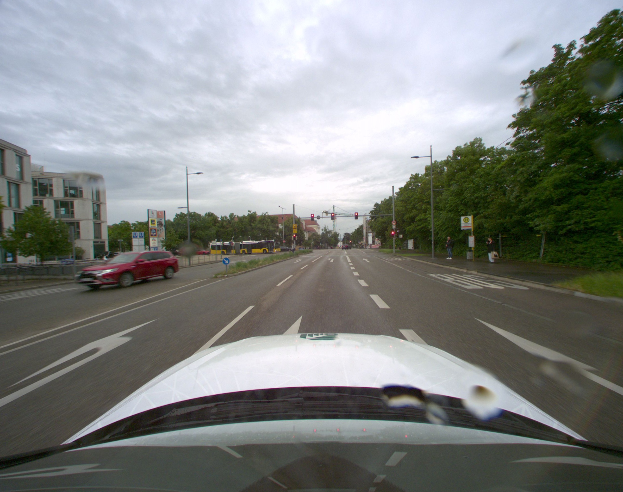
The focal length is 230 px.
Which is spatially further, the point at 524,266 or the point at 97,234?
the point at 97,234

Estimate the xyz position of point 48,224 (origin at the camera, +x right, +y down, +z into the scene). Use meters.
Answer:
(-27.63, -2.00, 24.06)

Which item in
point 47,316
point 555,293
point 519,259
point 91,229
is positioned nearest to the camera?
point 47,316

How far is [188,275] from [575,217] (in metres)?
21.6

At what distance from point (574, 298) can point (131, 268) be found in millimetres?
16576

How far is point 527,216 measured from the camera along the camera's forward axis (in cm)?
1466

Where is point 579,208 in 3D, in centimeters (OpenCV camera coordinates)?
(1302, -175, 1153)

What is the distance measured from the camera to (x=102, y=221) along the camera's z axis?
50580mm

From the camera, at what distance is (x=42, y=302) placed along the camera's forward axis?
827cm

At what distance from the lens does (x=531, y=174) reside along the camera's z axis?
14570 millimetres

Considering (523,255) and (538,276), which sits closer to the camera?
(538,276)

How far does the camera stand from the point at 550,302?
6.04 m

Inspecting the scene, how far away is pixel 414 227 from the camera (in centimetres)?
3108

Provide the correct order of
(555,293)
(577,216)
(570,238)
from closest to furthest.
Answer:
(555,293) → (577,216) → (570,238)

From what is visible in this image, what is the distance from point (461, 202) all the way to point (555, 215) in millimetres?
10489

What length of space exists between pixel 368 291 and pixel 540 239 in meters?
14.9

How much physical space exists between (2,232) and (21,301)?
8.04 meters

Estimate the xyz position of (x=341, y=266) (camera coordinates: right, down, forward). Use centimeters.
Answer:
(176, 148, 1621)

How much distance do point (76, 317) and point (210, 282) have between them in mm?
4935

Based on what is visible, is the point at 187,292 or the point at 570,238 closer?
the point at 187,292

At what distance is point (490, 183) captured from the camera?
19.2 metres

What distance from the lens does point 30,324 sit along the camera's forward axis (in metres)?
5.38

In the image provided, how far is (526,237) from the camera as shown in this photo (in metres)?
15.7
